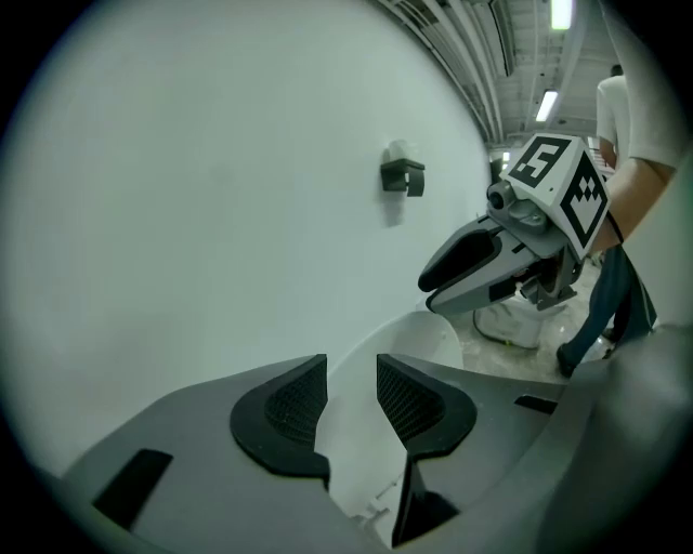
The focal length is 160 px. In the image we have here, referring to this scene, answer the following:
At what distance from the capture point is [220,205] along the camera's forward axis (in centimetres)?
26.3

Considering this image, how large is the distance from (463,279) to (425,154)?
3.195ft

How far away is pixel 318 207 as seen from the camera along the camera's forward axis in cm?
41.5

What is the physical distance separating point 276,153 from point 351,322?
0.557 meters

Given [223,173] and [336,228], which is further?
[336,228]

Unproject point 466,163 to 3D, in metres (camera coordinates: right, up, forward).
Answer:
(1.245, 1.213, 1.339)

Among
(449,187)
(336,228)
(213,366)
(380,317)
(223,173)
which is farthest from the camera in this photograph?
(449,187)

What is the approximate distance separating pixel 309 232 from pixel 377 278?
0.327 m

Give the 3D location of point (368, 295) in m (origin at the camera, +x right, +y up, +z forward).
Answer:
(0.068, -0.076, 0.612)

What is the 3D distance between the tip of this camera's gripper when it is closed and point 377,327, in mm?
605

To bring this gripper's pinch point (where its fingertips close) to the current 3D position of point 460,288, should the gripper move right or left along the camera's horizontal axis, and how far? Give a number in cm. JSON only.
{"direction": "right", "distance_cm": 8.6}

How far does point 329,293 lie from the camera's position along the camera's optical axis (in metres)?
0.489

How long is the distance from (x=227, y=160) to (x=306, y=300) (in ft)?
1.264

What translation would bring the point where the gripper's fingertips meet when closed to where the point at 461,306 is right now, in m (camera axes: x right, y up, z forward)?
(0.088, 0.027, 0.014)

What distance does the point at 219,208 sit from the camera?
0.865 feet

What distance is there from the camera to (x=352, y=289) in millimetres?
549

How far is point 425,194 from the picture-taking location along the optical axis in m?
0.788

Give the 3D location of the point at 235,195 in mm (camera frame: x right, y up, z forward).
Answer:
(-240, 169, 279)

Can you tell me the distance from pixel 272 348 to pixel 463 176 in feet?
6.606

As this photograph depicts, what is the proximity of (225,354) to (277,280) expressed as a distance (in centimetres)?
22.1

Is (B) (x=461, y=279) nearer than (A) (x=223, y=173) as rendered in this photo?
Yes

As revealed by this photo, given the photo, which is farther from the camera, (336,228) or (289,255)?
(336,228)

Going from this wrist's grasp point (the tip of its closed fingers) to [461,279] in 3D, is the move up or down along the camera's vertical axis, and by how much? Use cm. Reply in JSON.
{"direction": "up", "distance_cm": 5.0}

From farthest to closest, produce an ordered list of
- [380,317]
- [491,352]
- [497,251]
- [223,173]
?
[491,352], [380,317], [223,173], [497,251]

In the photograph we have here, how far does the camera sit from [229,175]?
0.852 ft

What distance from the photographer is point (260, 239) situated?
33.5 centimetres

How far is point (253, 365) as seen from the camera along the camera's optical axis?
0.359m
